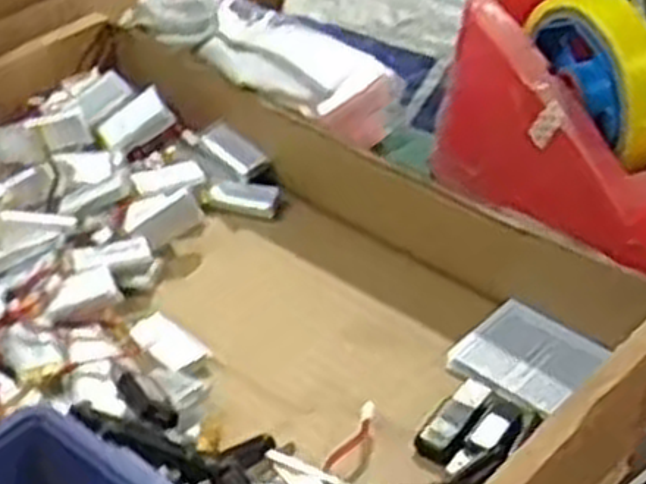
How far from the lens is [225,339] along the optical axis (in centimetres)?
52.4

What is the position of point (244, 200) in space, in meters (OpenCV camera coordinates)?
(-0.041, -0.021, 0.598)

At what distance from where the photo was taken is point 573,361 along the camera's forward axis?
1.673 feet

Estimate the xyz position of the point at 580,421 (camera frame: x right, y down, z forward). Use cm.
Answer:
(9.7, 6.8, 41.8)

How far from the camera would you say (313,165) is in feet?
1.920

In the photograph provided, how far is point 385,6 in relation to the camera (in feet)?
4.401

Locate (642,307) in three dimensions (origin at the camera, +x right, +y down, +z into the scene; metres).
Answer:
(0.140, 0.029, 0.488)

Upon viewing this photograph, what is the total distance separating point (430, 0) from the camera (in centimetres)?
131.7

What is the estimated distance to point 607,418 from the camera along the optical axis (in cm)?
42.9

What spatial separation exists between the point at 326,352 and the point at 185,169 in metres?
0.131

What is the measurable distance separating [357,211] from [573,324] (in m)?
0.126

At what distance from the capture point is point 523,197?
1.827 feet

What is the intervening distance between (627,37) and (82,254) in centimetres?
26.8

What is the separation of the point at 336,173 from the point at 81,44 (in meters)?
0.167

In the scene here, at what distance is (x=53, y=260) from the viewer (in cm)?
52.2

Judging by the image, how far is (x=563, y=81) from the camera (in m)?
0.539
